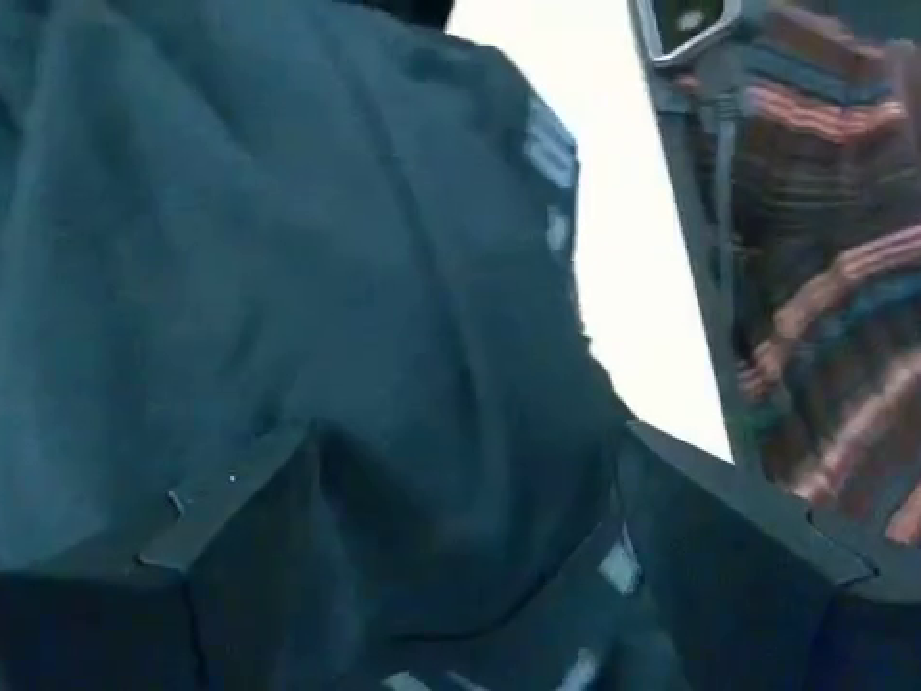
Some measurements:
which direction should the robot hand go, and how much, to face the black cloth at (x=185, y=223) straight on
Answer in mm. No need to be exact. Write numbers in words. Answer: fifty-six millimetres to the left, thirty-seven millimetres up
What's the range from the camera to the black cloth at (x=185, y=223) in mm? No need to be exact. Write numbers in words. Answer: one hundred twenty-four millimetres
